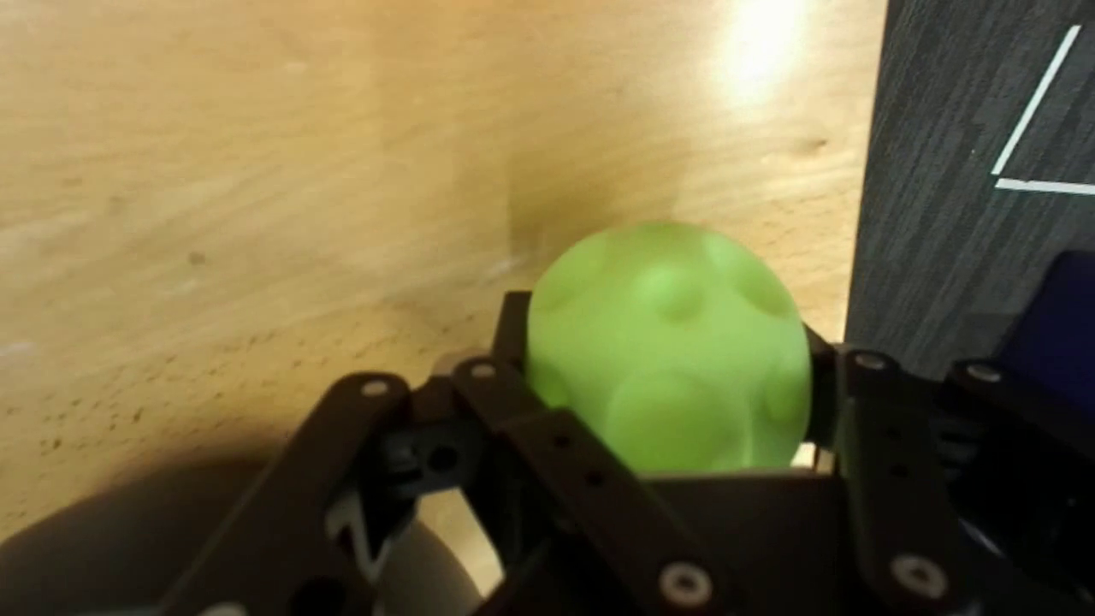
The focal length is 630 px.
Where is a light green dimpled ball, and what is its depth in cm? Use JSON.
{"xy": [677, 341], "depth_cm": 12.1}
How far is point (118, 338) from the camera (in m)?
0.16
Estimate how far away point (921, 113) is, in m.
1.01
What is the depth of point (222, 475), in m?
0.18
